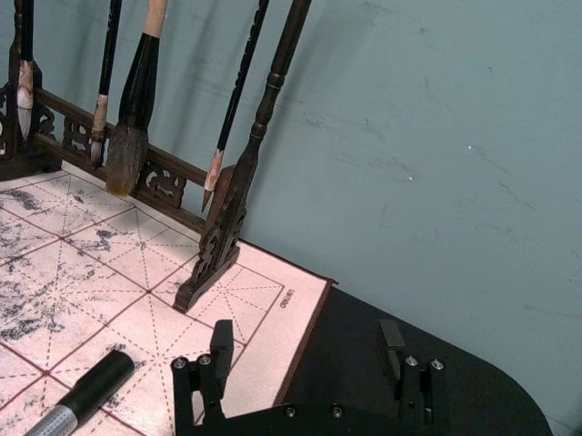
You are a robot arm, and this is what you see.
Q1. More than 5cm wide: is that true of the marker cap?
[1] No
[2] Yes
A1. 1

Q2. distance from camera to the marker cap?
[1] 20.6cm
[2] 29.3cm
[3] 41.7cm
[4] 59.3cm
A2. 1

